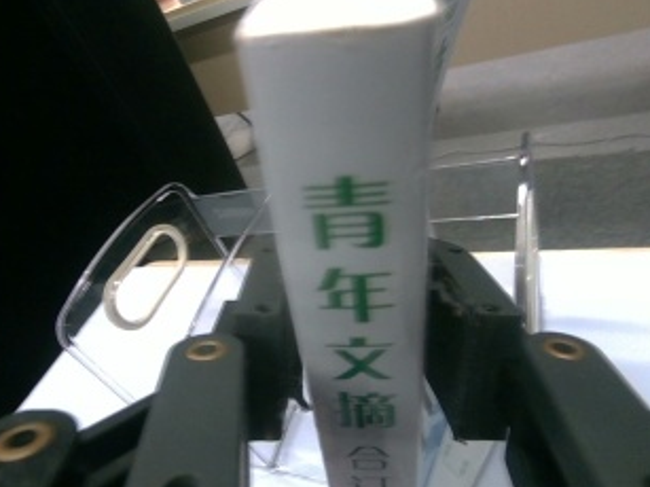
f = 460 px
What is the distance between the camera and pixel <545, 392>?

6.3 cm

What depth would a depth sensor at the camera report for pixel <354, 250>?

6.5 cm

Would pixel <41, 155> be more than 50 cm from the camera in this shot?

yes

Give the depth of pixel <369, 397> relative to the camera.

8.3 cm

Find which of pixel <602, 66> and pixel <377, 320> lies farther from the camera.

pixel <602, 66>

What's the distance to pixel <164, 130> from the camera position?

139.4 cm

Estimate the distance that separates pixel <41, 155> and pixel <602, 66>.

194.5 cm

